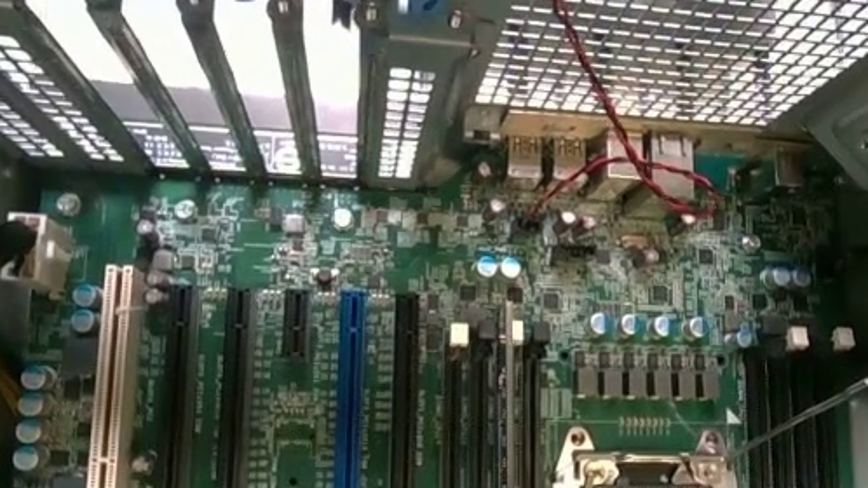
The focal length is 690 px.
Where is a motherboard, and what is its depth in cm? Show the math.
Position in the image: (307, 403)
Edges: (14, 458), (750, 431)
Apparent span = √((750 − 14)² + (458 − 431)²) = 736 px
Actual span ≈ 27.5 cm
Distance = focal length × actual span ÷ apparent span = 690 × 27.5 ÷ 736 = 25.8 cm
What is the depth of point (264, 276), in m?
0.260
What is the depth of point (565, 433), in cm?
26.8
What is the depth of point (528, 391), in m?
0.264
